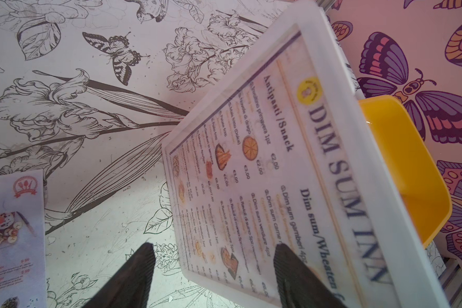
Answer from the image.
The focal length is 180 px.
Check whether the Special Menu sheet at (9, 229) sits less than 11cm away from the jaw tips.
no

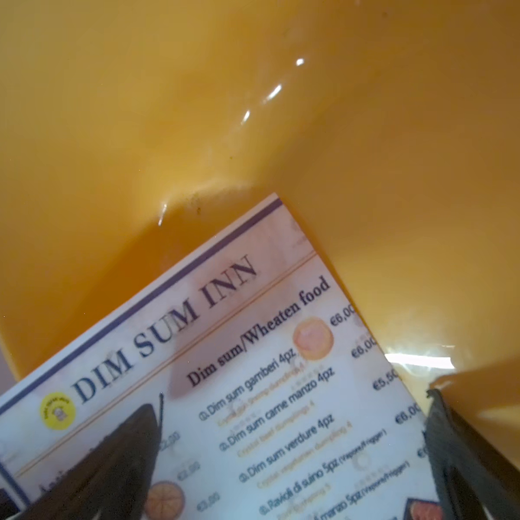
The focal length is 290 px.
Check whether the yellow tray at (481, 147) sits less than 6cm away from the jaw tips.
no

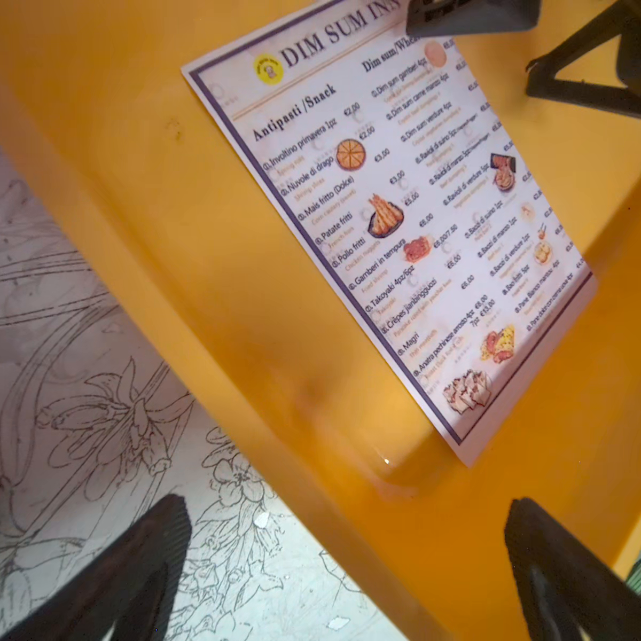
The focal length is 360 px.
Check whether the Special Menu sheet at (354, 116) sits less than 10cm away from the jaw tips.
no

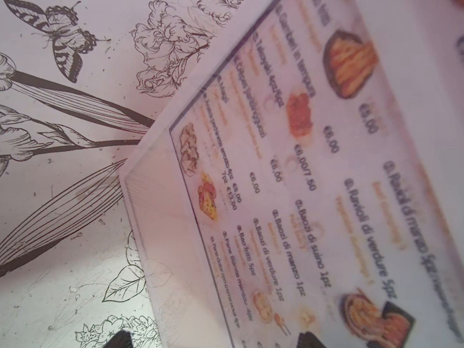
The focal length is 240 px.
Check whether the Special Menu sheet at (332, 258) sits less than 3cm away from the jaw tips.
no

